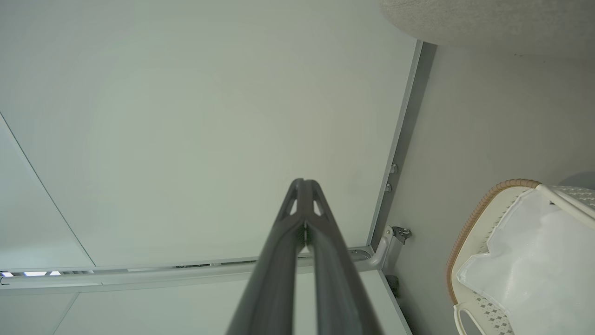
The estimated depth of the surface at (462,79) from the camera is 565 mm.
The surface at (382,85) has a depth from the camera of 668 mm.
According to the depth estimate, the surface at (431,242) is 705 mm from the camera.
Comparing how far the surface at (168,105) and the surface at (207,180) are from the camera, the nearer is the surface at (168,105).
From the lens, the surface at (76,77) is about 549 mm away.
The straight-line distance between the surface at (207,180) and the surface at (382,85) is 621 mm.
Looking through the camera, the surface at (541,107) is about 391 mm away.
